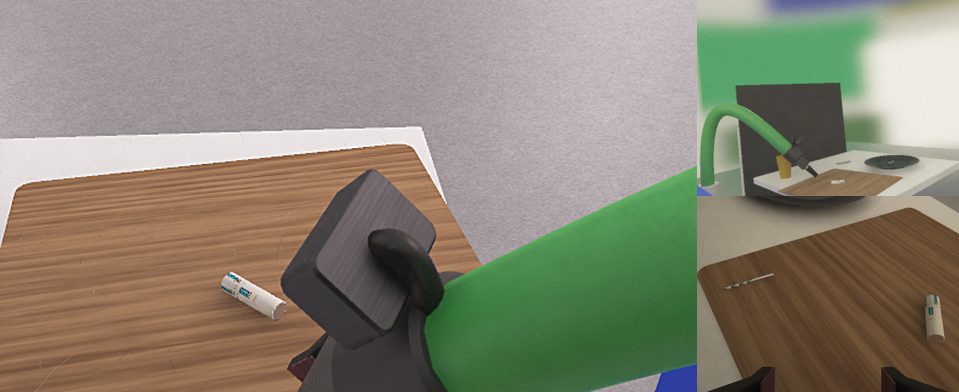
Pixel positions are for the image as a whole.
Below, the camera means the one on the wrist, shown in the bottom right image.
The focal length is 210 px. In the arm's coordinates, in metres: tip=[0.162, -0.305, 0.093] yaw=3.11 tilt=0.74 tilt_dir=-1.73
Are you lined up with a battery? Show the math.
Battery: pixel (933, 319)
Going straight down, the gripper lands at: (824, 391)
Offset right in the picture ≈ 0.100 m
Offset up in the picture ≈ 0.063 m
Picture right, in the arm's axes = (cos(yaw), sin(yaw)) = (cos(3.11), sin(3.11)) = (-1.000, 0.032)
Picture up, in the arm's axes = (-sin(yaw), cos(yaw)) = (-0.032, -1.000)
Move = offset right * picture right + offset up * picture up = 0.100 * (-1.000, 0.032) + 0.063 * (-0.032, -1.000) = (-0.102, -0.060) m
New position = tip + move = (0.162, -0.305) + (-0.102, -0.060) = (0.060, -0.365) m
Length of the move = sqrt((-0.102)^2 + (-0.060)^2) = 0.118 m
Lined up (within 0.02 m)? 0.118 >= 0.02, so no
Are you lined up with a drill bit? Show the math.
Drill bit: pixel (751, 280)
Going straight down, the gripper lands at: (824, 391)
Offset right in the picture ≈ -0.078 m
Offset up in the picture ≈ 0.106 m
Picture right, in the arm's axes = (cos(yaw), sin(yaw)) = (cos(3.11), sin(3.11)) = (-1.000, 0.032)
Picture up, in the arm's axes = (-sin(yaw), cos(yaw)) = (-0.032, -1.000)
Move = offset right * picture right + offset up * picture up = -0.078 * (-1.000, 0.032) + 0.106 * (-0.032, -1.000) = (0.075, -0.108) m
New position = tip + move = (0.162, -0.305) + (0.075, -0.108) = (0.237, -0.413) m
Length of the move = sqrt(0.075^2 + (-0.108)^2) = 0.131 m
Lined up (within 0.02 m)? 0.131 >= 0.02, so no
